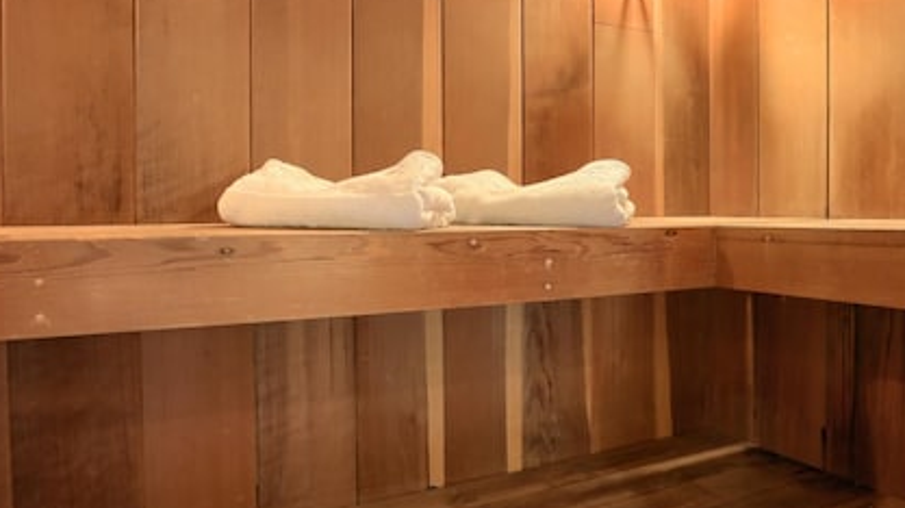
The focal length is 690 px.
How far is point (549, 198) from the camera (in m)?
1.005
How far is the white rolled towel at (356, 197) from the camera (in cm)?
85.9
